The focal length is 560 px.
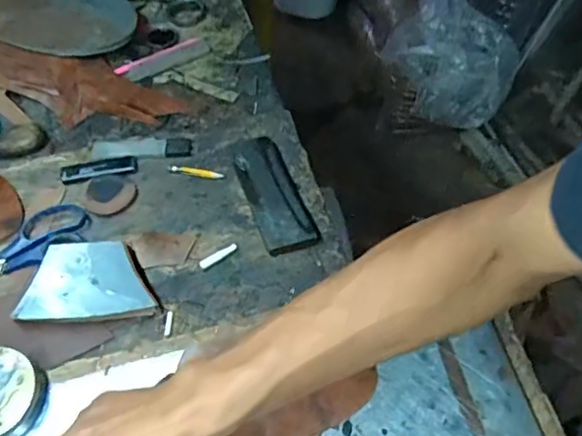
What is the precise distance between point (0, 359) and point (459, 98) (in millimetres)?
1383

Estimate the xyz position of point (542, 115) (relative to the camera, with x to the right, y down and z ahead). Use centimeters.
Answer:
(74.9, -30.5, 168.1)

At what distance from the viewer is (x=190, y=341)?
0.496 m

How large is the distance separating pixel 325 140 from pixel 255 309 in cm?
127.2

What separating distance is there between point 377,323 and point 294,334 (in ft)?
0.176

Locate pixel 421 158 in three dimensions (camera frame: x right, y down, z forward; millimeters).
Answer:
(407, -186, 1753)

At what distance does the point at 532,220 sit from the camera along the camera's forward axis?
1.022 feet

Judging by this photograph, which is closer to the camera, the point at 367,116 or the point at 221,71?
the point at 221,71

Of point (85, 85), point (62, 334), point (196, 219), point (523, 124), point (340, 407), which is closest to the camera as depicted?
point (340, 407)

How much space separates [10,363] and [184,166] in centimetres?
27.3

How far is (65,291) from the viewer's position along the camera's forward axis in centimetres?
52.5

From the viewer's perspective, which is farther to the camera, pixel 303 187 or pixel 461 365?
pixel 303 187

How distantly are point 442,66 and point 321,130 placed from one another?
40.5 centimetres

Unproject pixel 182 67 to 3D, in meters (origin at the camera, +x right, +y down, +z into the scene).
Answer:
(-0.146, -0.203, 0.760)

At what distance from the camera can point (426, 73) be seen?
5.172ft

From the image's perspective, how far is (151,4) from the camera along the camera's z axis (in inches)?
32.16

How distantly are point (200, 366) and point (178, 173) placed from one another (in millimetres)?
308

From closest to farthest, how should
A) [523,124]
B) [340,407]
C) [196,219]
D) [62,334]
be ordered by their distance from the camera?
1. [340,407]
2. [62,334]
3. [196,219]
4. [523,124]

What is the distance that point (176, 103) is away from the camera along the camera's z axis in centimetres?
71.3

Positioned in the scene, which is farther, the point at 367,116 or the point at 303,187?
the point at 367,116

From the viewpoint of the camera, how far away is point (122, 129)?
2.275 ft

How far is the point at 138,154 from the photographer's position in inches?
25.37

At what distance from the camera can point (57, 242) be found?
56.9cm
